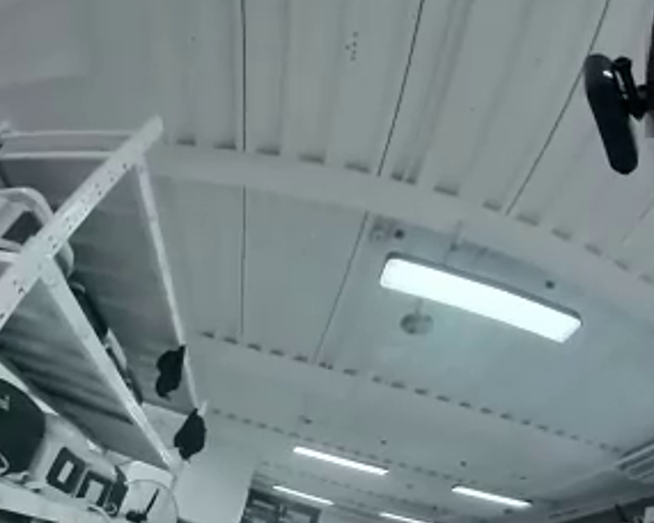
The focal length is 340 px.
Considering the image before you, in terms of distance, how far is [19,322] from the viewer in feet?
2.32

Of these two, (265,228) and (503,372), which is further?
(503,372)

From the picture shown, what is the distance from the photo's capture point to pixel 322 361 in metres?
3.23

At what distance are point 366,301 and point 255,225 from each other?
3.138 feet

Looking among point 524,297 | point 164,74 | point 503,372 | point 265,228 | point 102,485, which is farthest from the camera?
point 503,372

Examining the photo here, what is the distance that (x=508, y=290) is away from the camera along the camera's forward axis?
187.9cm

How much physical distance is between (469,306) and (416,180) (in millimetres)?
712

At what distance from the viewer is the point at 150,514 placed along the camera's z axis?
2.08 meters

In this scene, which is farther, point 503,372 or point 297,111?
point 503,372

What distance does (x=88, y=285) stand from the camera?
1.22m

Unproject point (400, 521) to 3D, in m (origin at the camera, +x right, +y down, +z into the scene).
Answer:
(1.581, 4.313, 5.115)

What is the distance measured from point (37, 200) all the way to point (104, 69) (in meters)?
1.37

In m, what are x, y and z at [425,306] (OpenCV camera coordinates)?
(0.698, 0.293, 2.548)

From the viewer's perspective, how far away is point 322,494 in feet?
16.43

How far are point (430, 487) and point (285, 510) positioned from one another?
2.45 m

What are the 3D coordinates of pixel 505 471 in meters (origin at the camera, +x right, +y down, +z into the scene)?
(2.610, 2.585, 4.193)

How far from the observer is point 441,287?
6.258 feet

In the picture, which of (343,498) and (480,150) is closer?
(480,150)

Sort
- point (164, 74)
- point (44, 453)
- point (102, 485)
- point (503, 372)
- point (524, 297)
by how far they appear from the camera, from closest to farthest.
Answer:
point (44, 453) → point (102, 485) → point (164, 74) → point (524, 297) → point (503, 372)

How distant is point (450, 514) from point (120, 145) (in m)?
7.87

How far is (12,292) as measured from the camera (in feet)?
1.42

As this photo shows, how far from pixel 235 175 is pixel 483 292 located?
4.624 ft

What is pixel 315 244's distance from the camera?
7.629 ft
